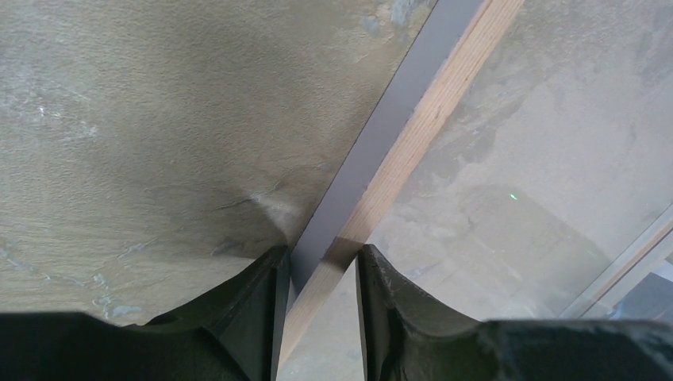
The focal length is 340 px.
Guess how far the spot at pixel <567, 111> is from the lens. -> 0.171 meters.
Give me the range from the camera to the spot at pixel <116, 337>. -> 0.038 meters.
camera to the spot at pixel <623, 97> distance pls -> 0.182 meters.
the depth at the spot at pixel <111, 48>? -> 0.089 meters.
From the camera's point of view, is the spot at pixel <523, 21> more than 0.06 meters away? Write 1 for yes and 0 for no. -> 1
